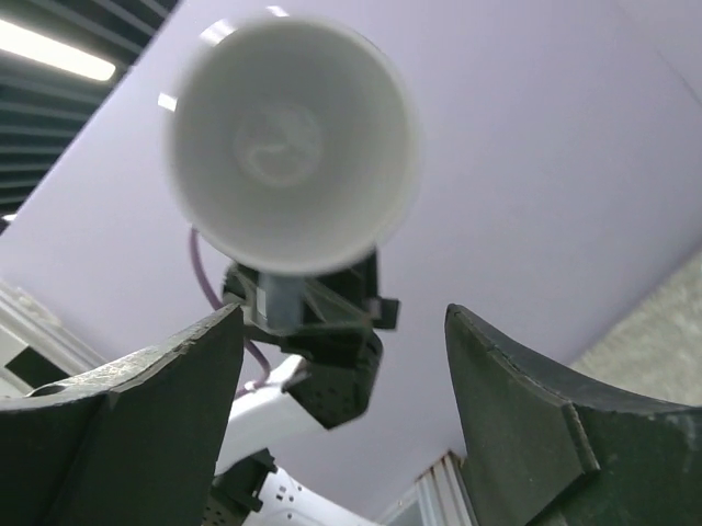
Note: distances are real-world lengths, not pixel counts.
Work out how far pixel (x=480, y=56) is from pixel (x=476, y=392).
Answer:
26.7 inches
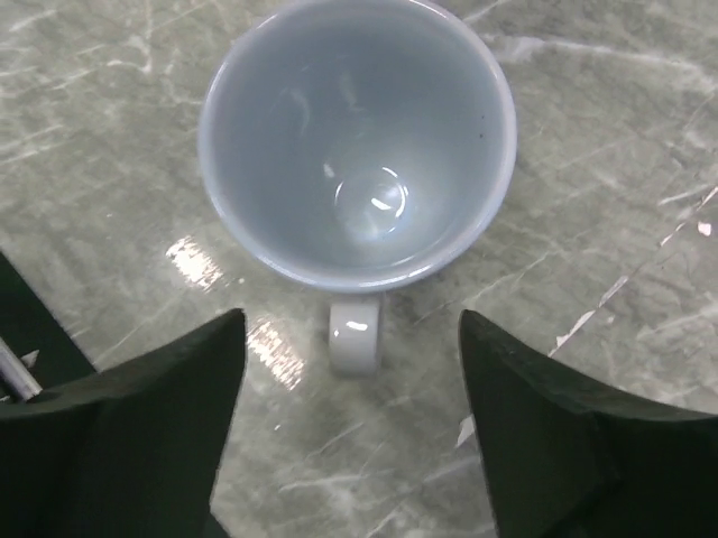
Work out how far pixel (x=585, y=65) is from pixel (x=273, y=423).
Answer:
9.0 inches
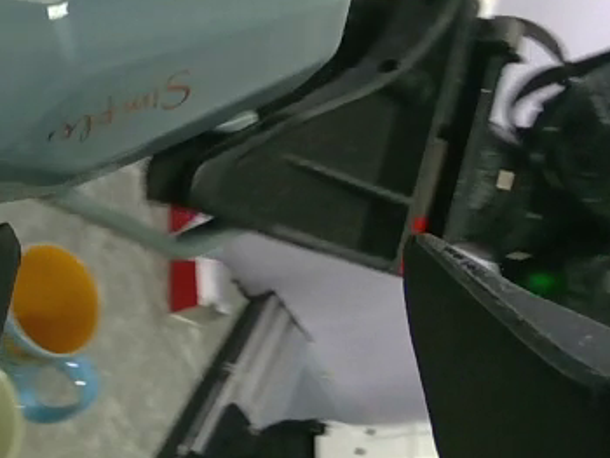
Work out how far pixel (x=159, y=436) is from pixel (x=363, y=169).
Answer:
20.6 inches
